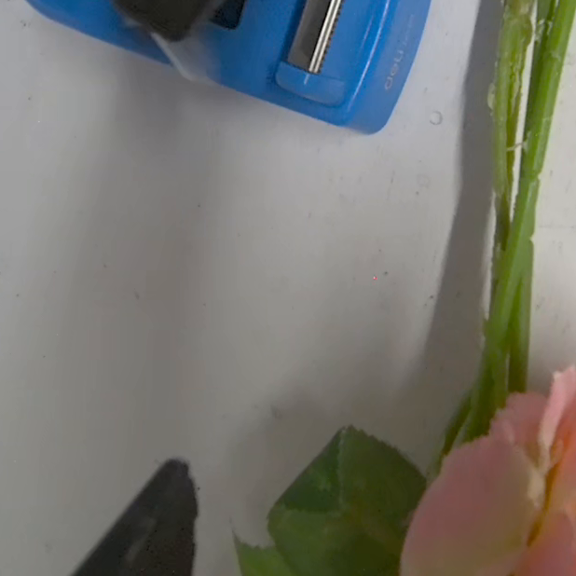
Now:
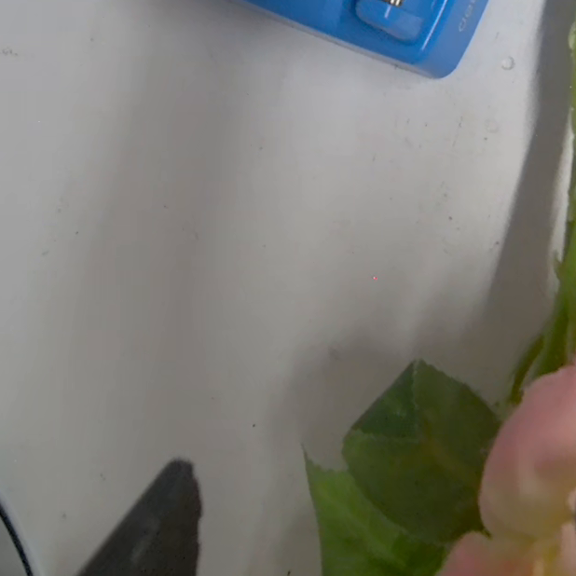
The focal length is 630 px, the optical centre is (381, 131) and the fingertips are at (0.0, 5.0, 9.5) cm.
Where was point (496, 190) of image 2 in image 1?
[429, 243]
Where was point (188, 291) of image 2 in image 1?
[130, 352]
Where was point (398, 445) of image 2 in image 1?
[321, 519]
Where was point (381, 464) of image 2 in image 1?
[307, 539]
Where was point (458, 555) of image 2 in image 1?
out of view
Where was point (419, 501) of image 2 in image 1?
out of view
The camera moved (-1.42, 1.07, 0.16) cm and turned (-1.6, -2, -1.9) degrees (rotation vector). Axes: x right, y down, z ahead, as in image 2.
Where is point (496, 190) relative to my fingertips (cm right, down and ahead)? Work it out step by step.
Same point in image 1: (429, 243)
Lens distortion: small
Corrected for the turn = (429, 243) rotated by (1.6, 2, 1.9) degrees = (447, 227)
Shift in x = 447 - 496 = -49 px
Pixels from centre = 447 - 381 = 66 px
Depth = (focal length * move right - pixels from centre * move ahead) / shift = (630 * (-1.42) - 66 * 0.16) / (-49) = (-894.6 - 10.56) / (-49) = -905.16 / (-49) = 18.5 cm
Right of the camera = (x - centre x) * depth / focal length = (496 - 381) * 18.5 / 630 = 3.4 cm
Down from the camera = (y - centre y) * depth / focal length = (190 - 131) * 18.5 / 630 = 1.7 cm
Offset = (right, down, depth) - fingertips = (3.4, 1.7, 18.5) - (0.0, 5.0, 9.5) = (3.4, -3.3, 9.0) cm
If I closed now, would that point be between the fingertips? no
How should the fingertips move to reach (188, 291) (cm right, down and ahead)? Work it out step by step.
Same point in image 1: (130, 352)
Lens distortion: small
Corrected for the turn = (130, 352) rotated by (1.6, 2, 1.9) degrees = (151, 322)
Shift in x = 151 - 188 = -37 px
Pixels from centre = 151 - 381 = -230 px
Depth = (focal length * move right - pixels from centre * move ahead) / shift = (630 * (-1.42) - (-230) * 0.16) / (-37) = (-894.6 - (-36.8)) / (-37) = -857.8 / (-37) = 23.2 cm
Right of the camera ≈ -7.1 cm
Down from the camera ≈ 5.5 cm
Offset = (right, down, depth) - fingertips = (-7.1, 5.5, 23.2) - (0.0, 5.0, 9.5) = (-7.1, 0.5, 13.7) cm
If I closed now, would that point be between the fingertips? no
